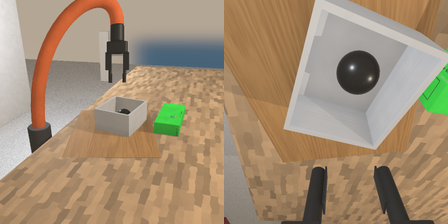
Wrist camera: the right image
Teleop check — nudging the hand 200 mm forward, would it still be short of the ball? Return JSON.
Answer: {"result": false}
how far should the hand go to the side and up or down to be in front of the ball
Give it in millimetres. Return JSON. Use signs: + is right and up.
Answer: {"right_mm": 15, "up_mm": 66}
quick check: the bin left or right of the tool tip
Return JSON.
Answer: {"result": "right"}
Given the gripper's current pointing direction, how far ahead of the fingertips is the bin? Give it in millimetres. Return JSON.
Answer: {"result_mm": 177}
